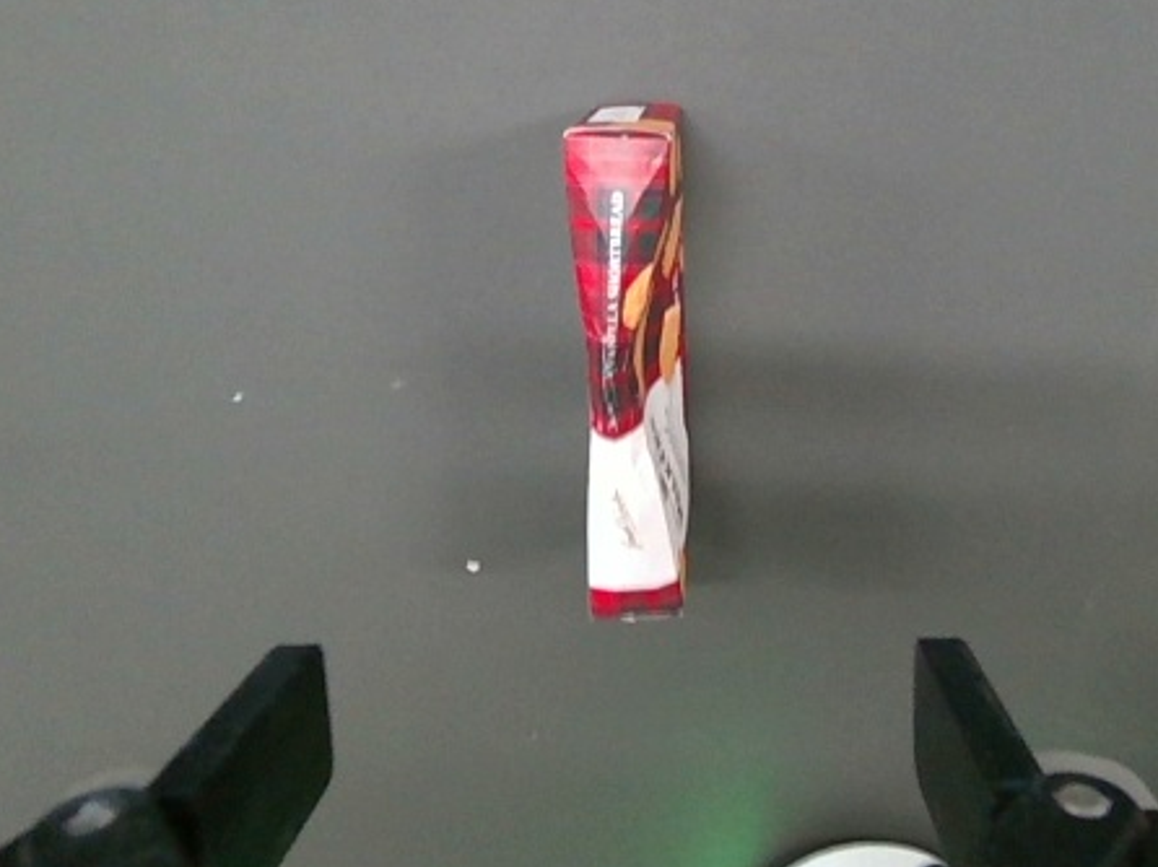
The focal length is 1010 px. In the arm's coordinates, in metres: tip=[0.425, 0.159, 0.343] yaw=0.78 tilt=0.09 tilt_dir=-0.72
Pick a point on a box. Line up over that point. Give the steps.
Box: at (634, 362)
Spot straight below the gripper: (648, 301)
Error right in the picture ≈ -0.006 m
Error up in the picture ≈ -0.028 m
Picture right, in the arm's axes = (cos(yaw), sin(yaw)) = (cos(0.78), sin(0.78)) = (0.711, 0.703)
Picture up, in the arm's axes = (-sin(yaw), cos(yaw)) = (-0.703, 0.711)
Move = error right × picture right + error up × picture up = -0.006 × (0.711, 0.703) + (-0.028) × (-0.703, 0.711) = (0.015, -0.024) m
Goal = tip + move = (0.425, 0.159) + (0.015, -0.024) = (0.440, 0.135) m
Distance to move = √(0.015² + (-0.024)²) = 0.028 m
Lined up before the move (within 0.02 m)? 0.028 ≥ 0.02, so no
